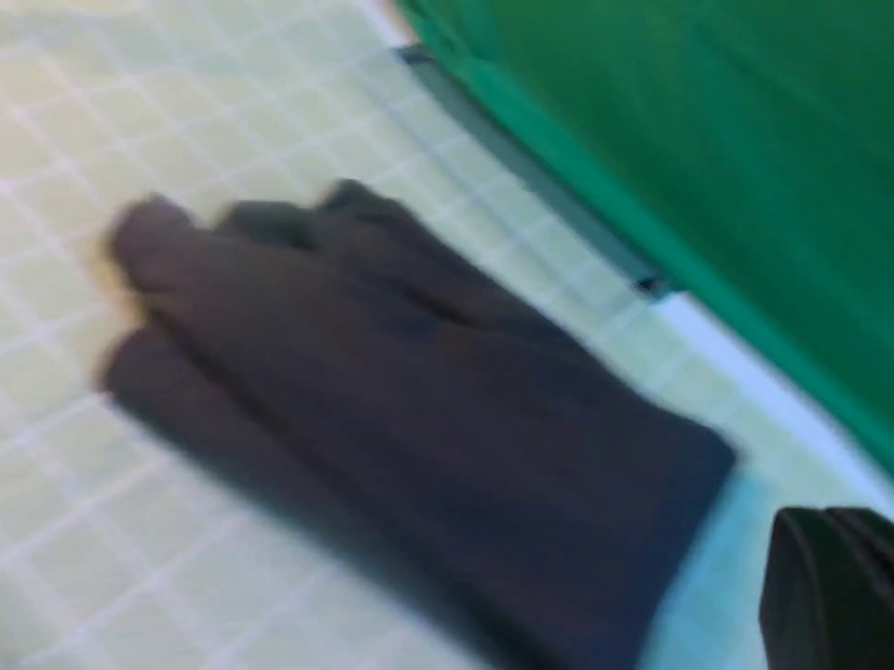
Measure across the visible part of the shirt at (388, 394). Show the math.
Actual span ≈ 39.3 cm
Opposite edges: (122, 214), (669, 585)
Span in pixels = √((669 - 122)² + (585 - 214)²) = 661 px
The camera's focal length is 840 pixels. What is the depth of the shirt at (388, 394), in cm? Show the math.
Depth = focal length × actual span / span in pixels = 840 × 39.3 / 661 = 49.9 cm
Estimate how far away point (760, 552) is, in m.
0.525
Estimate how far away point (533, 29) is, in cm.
69.4
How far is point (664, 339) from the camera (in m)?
0.648
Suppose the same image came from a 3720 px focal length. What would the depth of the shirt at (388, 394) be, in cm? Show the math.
Depth = focal length × actual span / span in pixels = 3720 × 39.3 / 661 = 221.2 cm
